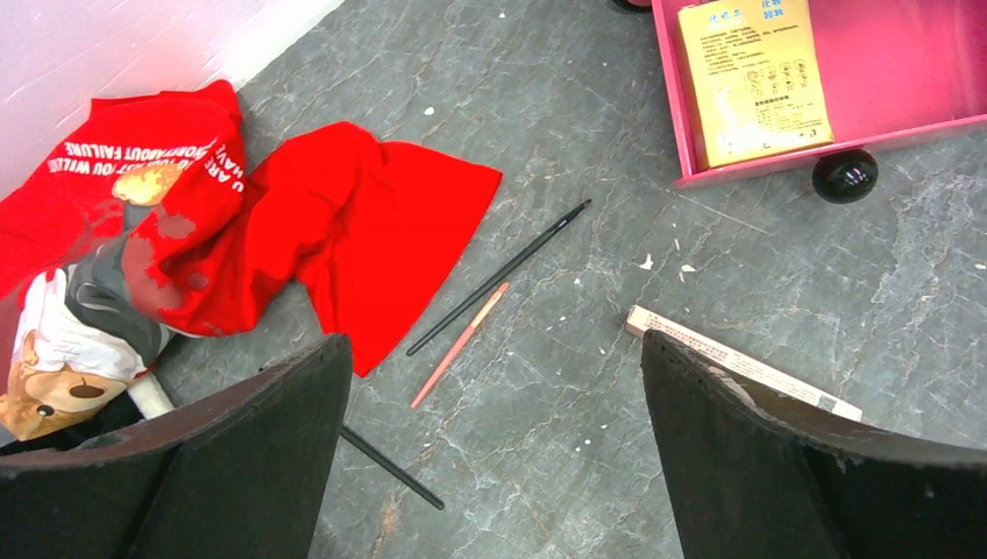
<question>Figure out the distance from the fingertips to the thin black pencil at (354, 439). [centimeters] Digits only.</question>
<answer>22.4</answer>
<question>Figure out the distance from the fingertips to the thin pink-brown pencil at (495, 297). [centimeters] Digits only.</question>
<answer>18.8</answer>
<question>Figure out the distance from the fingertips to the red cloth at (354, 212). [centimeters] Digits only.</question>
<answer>25.9</answer>
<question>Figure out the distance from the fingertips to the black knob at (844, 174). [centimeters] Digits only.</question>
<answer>23.3</answer>
